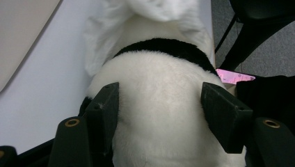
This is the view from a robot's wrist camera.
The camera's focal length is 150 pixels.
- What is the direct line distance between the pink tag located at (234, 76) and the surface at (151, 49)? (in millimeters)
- about 432 mm
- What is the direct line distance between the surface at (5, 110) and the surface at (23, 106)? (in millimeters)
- about 22 mm
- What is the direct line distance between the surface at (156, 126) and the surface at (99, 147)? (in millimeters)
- about 35 mm
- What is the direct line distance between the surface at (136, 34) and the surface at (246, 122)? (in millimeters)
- about 109 mm
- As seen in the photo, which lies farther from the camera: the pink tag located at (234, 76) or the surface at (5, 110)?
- the pink tag located at (234, 76)
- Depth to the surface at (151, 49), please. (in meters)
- about 0.135 m
